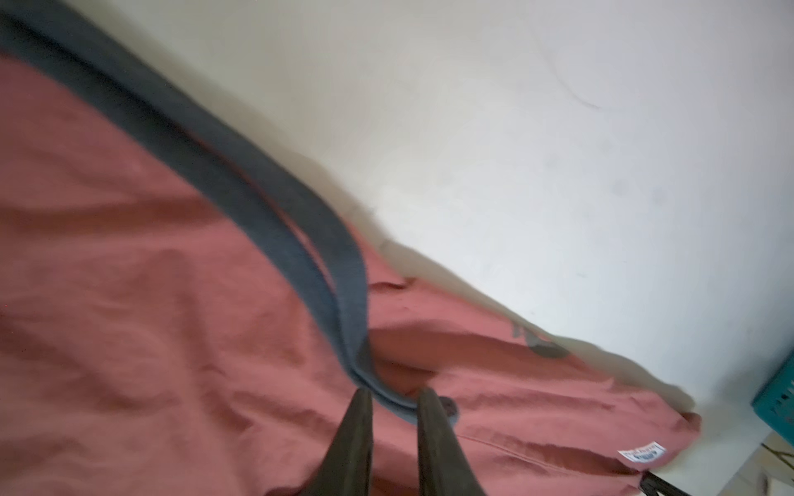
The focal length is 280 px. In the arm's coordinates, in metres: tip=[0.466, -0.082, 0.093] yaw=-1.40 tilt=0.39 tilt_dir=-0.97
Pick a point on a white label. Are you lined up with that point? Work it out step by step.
White label: at (643, 455)
Going straight down, the gripper lands at: (356, 312)
Offset right in the image ~ 0.325 m
Offset up in the image ~ -0.237 m
Image right, in the arm's axes = (cos(yaw), sin(yaw)) = (cos(-1.40), sin(-1.40)) = (0.170, -0.985)
Image up, in the arm's axes = (-sin(yaw), cos(yaw)) = (0.985, 0.170)
Move = offset right * image right + offset up * image up = 0.325 * (0.170, -0.985) + (-0.237) * (0.985, 0.170) = (-0.178, -0.360) m
Goal = tip + move = (0.466, -0.082) + (-0.178, -0.360) = (0.288, -0.442) m
Length of the move = sqrt((-0.178)**2 + (-0.360)**2) = 0.402 m
Lined up (within 0.02 m)? 0.402 >= 0.02, so no
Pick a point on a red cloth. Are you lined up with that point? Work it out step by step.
Red cloth: at (175, 385)
Going straight down, the gripper lands at: (356, 312)
Offset right in the image ~ -0.093 m
Offset up in the image ~ -0.030 m
Image right, in the arm's axes = (cos(yaw), sin(yaw)) = (cos(-1.40), sin(-1.40)) = (0.170, -0.985)
Image up, in the arm's axes = (-sin(yaw), cos(yaw)) = (0.985, 0.170)
Move = offset right * image right + offset up * image up = -0.093 * (0.170, -0.985) + (-0.030) * (0.985, 0.170) = (-0.045, 0.087) m
Goal = tip + move = (0.466, -0.082) + (-0.045, 0.087) = (0.421, 0.005) m
Length of the move = sqrt((-0.045)**2 + 0.087**2) = 0.098 m
Lined up (within 0.02 m)? 0.098 >= 0.02, so no
